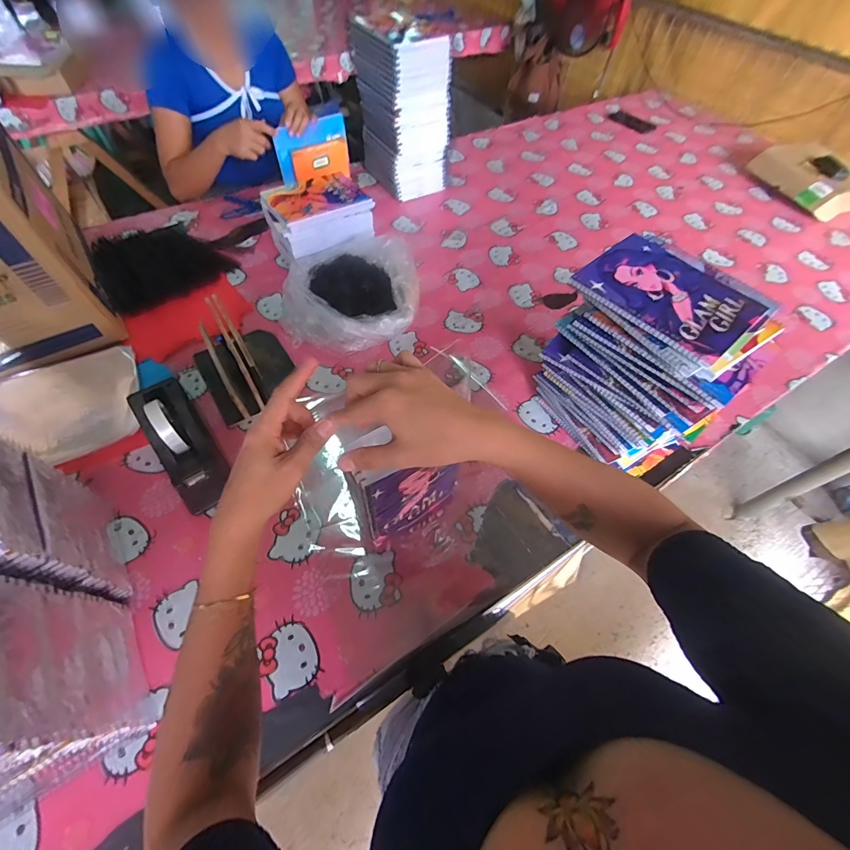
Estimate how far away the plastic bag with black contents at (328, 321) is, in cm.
82.2
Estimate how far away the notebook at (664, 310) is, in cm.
50.2
